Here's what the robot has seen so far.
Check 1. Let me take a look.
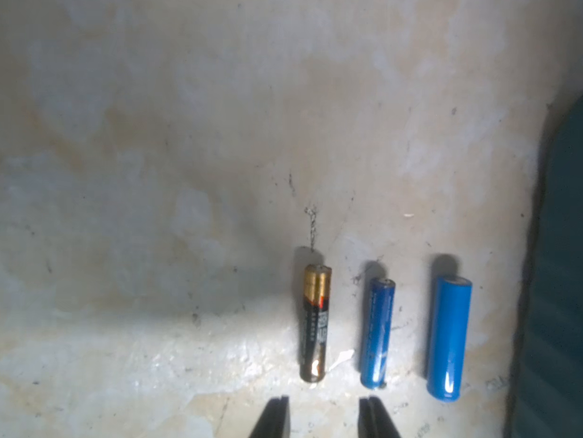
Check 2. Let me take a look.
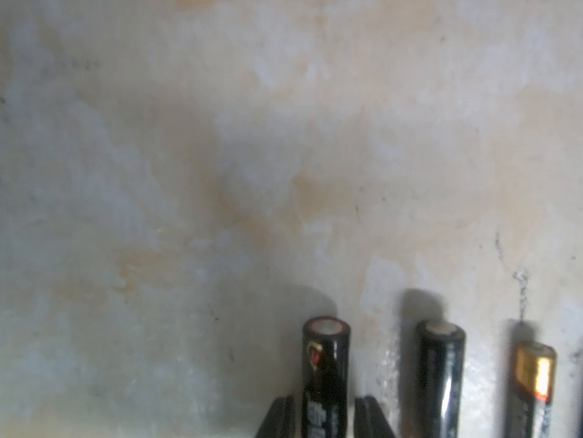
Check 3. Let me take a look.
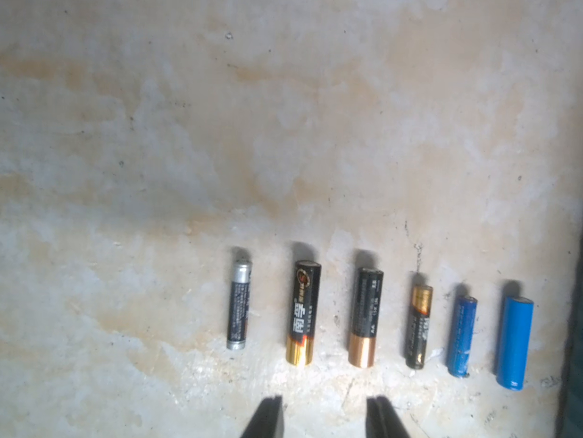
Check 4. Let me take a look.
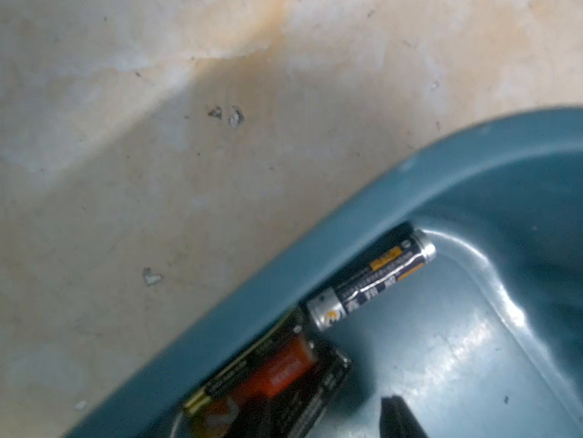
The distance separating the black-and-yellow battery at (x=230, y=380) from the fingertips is 33 millimetres.
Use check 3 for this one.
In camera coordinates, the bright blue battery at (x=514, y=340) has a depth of 176 millimetres.
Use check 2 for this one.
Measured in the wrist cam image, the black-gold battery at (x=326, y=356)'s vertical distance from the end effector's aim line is 21 millimetres up.
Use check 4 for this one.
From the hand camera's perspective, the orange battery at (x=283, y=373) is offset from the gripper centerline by 7 millimetres up.
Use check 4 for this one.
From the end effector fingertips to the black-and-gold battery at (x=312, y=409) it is 9 millimetres.
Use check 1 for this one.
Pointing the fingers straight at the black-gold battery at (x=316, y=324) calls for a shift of 7 millimetres left and 4 millimetres up.
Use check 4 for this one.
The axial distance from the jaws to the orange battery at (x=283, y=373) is 7 millimetres.
